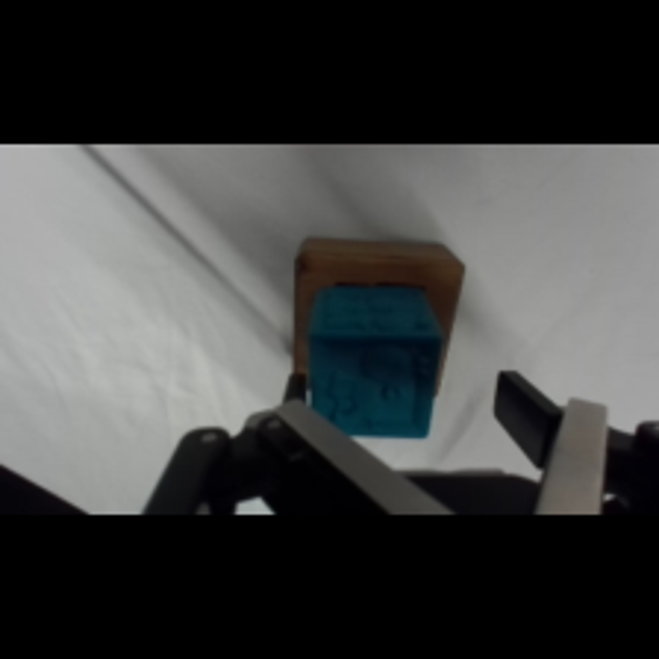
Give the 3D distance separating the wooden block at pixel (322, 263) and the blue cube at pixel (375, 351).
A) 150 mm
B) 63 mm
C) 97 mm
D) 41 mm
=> B
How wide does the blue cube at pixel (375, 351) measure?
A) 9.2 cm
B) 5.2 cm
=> B
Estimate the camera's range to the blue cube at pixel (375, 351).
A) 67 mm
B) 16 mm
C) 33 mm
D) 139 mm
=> D
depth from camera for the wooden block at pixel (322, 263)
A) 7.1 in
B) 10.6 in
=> A
